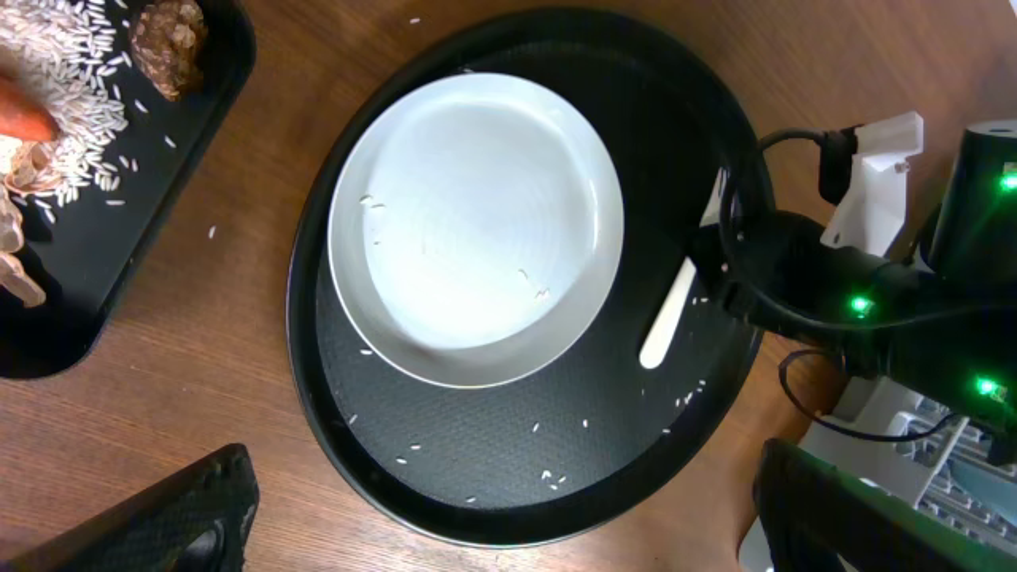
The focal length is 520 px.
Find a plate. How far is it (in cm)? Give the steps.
Location: (479, 216)
Endpoints: (475, 73), (475, 386)
Size in pixels = 386 - 73 = 313 px
Physical size ≈ 19.4 cm
Depth = focal length × physical size / size in pixels = 520 × 19.4 / 313 = 32.2 cm
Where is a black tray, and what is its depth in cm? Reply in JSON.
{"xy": [467, 493], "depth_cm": 36.8}
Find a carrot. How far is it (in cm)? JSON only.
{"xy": [26, 119], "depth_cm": 21.8}
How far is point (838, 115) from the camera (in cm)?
43.5
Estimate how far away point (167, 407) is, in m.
0.277
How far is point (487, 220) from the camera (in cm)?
32.3
